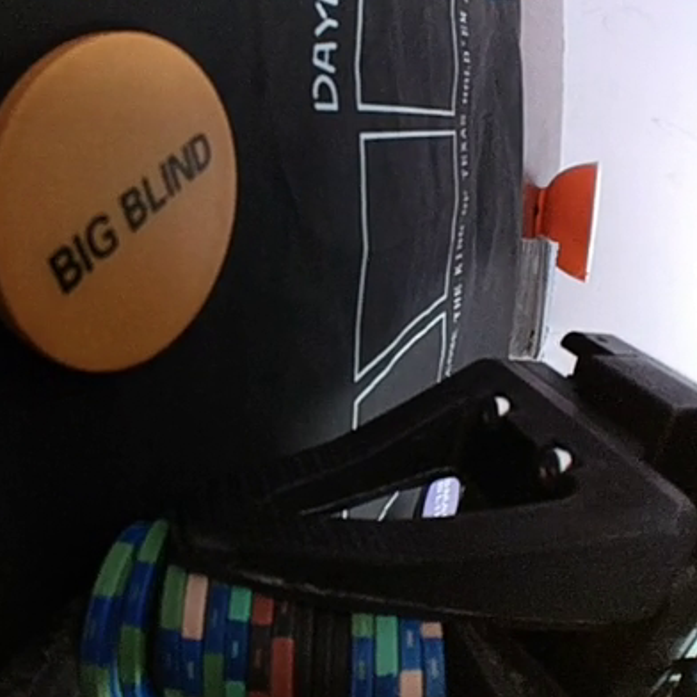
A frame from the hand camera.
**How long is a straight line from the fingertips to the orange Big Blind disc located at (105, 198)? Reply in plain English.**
Straight-line range from the fingertips to the orange Big Blind disc located at (105, 198): 7.4 centimeters.

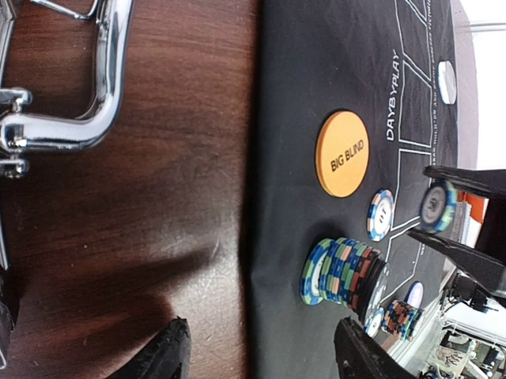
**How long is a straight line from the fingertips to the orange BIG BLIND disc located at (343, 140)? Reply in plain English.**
Straight-line range from the fingertips to the orange BIG BLIND disc located at (343, 140): 10.4 centimeters.

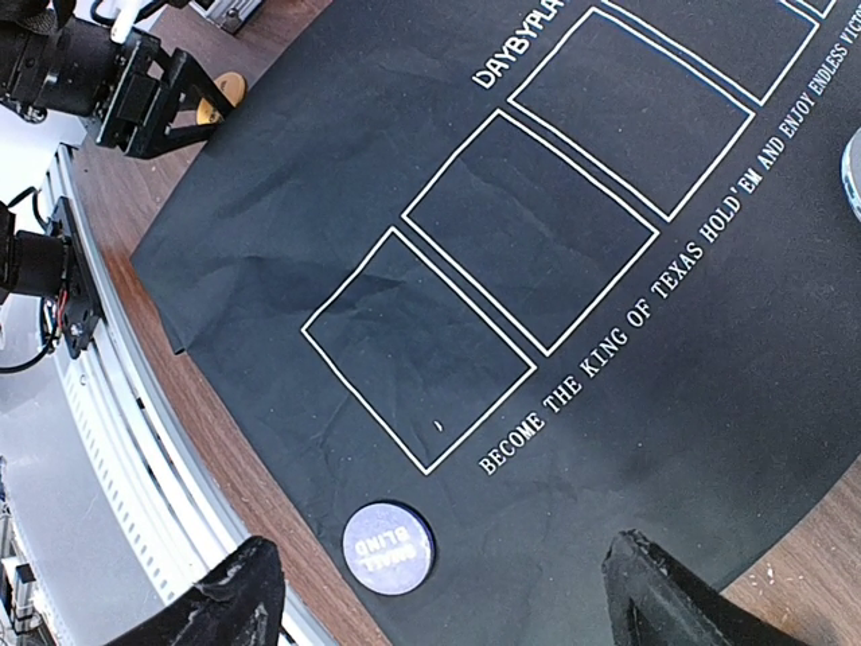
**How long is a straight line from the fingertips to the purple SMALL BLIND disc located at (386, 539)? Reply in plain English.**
Straight-line range from the fingertips to the purple SMALL BLIND disc located at (386, 539): 12.4 centimeters.

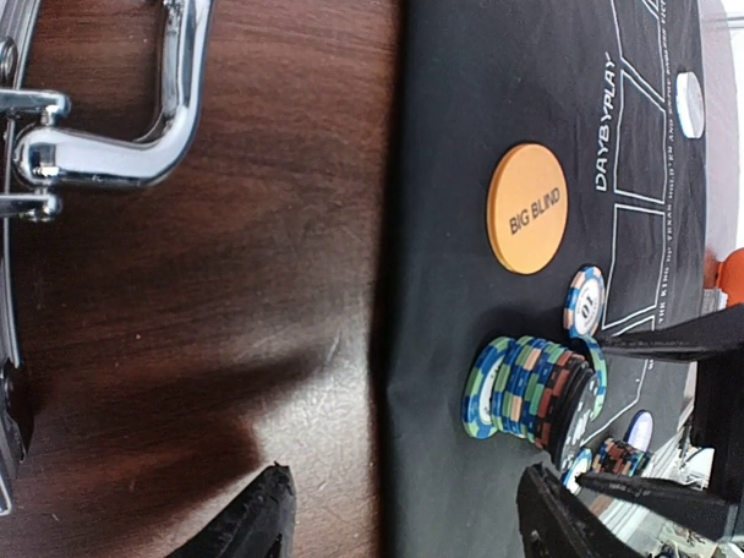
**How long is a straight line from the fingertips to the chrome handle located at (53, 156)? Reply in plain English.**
Straight-line range from the fingertips to the chrome handle located at (53, 156): 10.1 centimeters.

